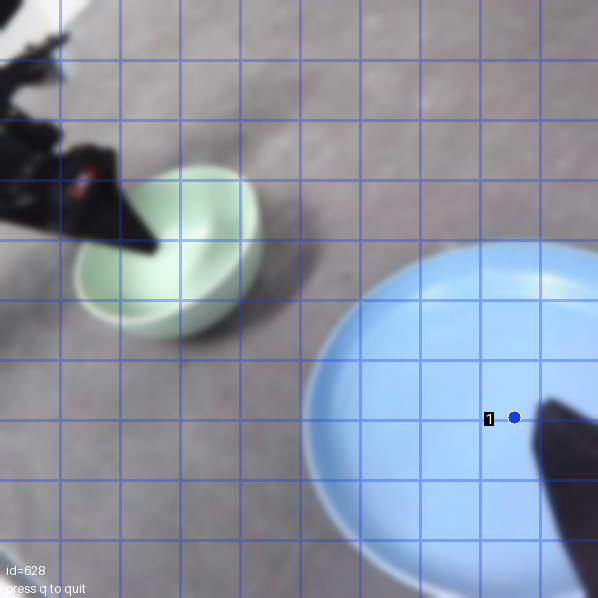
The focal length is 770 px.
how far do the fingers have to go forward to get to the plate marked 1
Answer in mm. about 232 millimetres
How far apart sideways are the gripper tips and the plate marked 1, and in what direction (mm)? right by 135 millimetres
